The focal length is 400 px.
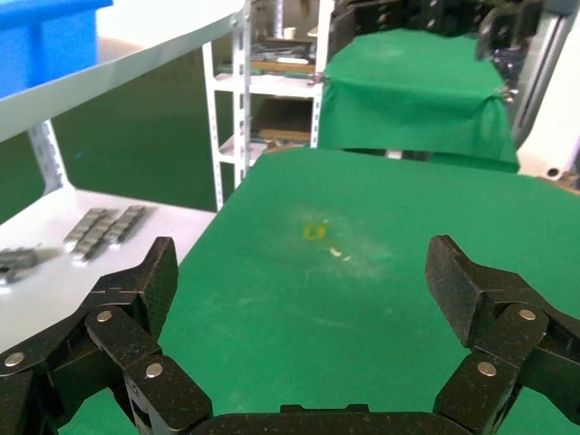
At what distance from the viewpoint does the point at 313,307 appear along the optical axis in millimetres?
517

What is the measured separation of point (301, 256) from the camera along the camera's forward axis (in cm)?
60.2

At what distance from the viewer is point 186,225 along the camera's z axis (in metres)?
0.883

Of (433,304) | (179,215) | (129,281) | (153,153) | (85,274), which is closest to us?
(129,281)

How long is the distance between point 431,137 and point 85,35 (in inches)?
60.93

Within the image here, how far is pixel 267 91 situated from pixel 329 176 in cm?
124.6

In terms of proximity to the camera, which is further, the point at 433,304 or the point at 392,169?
the point at 392,169

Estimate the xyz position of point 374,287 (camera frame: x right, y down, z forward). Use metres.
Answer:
(0.117, 0.098, 0.553)

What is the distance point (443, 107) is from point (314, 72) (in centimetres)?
69.8

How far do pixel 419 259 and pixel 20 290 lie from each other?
2.276 feet

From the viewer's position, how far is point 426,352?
0.468 metres

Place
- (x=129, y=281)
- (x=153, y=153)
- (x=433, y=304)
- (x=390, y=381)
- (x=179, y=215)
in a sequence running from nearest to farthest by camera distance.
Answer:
(x=129, y=281)
(x=390, y=381)
(x=433, y=304)
(x=179, y=215)
(x=153, y=153)

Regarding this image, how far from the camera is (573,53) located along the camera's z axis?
2.287m

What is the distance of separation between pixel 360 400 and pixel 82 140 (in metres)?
3.276

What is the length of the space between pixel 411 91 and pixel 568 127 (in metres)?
1.402

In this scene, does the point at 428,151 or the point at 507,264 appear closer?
the point at 507,264

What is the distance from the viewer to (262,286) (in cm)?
54.3

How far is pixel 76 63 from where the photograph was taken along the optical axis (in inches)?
12.65

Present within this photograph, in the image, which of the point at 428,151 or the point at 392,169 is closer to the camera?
the point at 392,169

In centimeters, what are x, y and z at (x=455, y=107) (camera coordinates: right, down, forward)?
(64.9, -43.3, 158.1)

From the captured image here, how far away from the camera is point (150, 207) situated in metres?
0.935

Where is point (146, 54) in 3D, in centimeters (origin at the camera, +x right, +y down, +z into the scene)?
(-14.8, -16.7, 39.9)

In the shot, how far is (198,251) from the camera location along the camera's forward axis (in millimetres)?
597
